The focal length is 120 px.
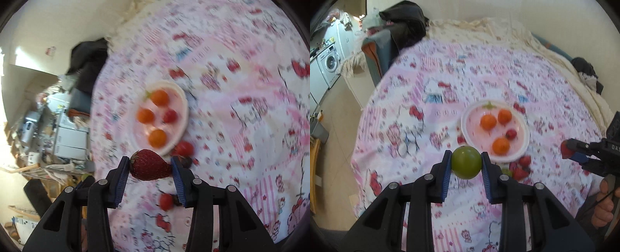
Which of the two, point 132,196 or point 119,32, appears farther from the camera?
point 119,32

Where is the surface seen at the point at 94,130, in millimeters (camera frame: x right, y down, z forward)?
(-263, 10, 525)

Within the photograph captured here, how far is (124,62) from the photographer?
1.791ft

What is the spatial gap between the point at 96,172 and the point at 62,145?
2.33 meters

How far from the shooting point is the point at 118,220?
265 millimetres

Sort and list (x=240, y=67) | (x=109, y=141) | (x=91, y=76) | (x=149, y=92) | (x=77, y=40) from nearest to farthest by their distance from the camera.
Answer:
1. (x=240, y=67)
2. (x=149, y=92)
3. (x=109, y=141)
4. (x=91, y=76)
5. (x=77, y=40)

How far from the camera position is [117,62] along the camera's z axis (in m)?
0.65

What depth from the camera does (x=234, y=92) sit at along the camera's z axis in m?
0.17

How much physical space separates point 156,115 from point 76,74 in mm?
1189

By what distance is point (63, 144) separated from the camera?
6.920 feet

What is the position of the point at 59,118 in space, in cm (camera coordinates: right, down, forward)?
(-221.5, -26.6, 229.5)

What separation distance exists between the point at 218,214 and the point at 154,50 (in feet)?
1.68

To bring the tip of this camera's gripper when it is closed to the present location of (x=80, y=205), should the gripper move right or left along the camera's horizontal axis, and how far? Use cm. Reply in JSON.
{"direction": "left", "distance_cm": 4.9}

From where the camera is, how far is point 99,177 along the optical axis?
1.446ft

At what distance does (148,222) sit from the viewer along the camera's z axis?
21.2cm

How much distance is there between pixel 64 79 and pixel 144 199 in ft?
4.24

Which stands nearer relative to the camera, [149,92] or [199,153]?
[199,153]

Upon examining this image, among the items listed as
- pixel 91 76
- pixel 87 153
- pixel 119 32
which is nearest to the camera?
pixel 91 76

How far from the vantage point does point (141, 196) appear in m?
0.26

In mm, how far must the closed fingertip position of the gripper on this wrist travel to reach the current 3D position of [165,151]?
117

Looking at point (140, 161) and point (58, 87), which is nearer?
point (140, 161)

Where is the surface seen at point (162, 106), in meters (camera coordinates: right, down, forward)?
(0.032, -0.055, 0.295)

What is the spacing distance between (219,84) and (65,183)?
1.80m

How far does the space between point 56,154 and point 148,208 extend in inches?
102.34

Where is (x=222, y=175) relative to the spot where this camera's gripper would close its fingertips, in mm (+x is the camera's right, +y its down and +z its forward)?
(113, 38, 25)

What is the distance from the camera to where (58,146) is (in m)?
2.01

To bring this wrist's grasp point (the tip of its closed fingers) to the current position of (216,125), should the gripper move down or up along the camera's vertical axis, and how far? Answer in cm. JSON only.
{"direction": "up", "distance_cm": 4.2}
